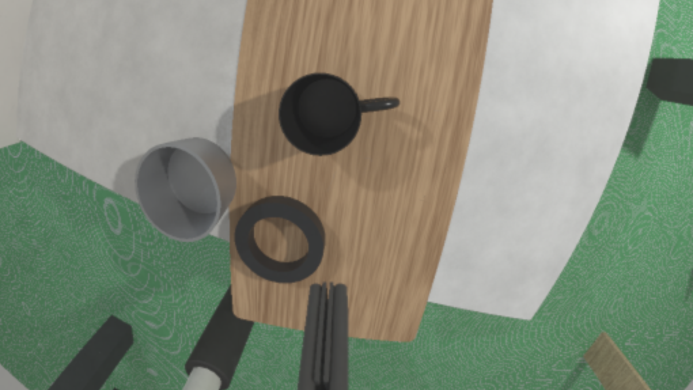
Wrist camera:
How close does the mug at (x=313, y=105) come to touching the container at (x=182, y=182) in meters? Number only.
0.09
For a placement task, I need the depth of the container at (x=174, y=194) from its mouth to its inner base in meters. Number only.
0.06
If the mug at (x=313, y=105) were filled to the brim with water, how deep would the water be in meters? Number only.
0.06
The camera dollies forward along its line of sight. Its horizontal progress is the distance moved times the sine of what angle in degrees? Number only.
20
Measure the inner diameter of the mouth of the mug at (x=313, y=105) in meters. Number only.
0.07
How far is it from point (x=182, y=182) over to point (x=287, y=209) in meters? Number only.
0.15
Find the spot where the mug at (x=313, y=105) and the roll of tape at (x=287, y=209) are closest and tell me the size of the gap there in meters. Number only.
0.08
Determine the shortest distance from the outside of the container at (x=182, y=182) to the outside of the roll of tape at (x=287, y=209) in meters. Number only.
0.02
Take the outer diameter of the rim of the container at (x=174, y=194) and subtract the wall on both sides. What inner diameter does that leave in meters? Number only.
0.11
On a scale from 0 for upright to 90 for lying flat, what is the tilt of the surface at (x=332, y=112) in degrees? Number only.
90
